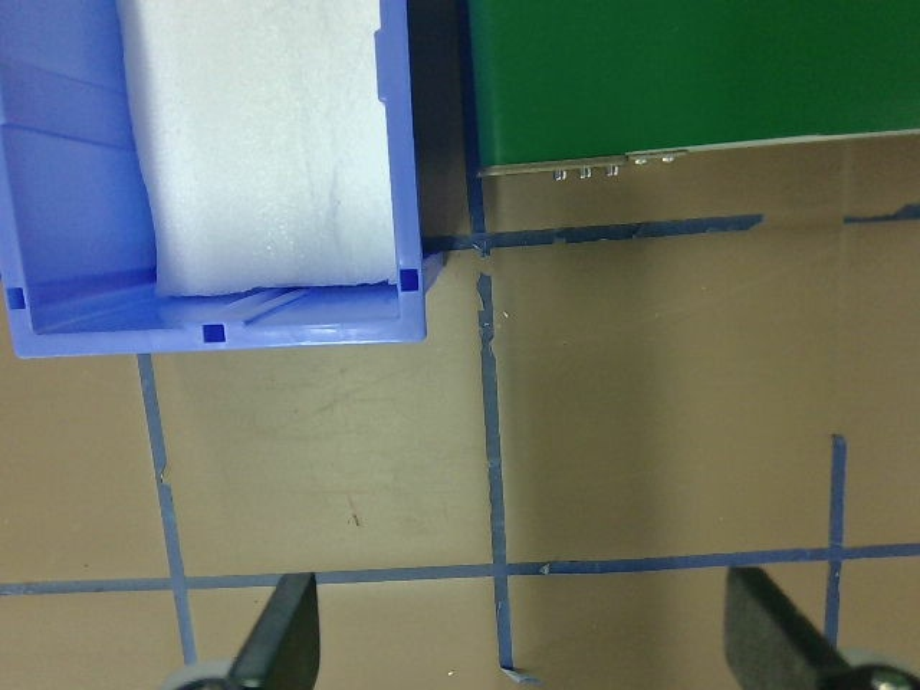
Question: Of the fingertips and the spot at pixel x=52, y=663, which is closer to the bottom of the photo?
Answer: the spot at pixel x=52, y=663

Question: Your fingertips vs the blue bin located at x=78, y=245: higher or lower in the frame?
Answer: lower

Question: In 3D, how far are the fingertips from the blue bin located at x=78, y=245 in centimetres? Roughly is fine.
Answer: 31 centimetres

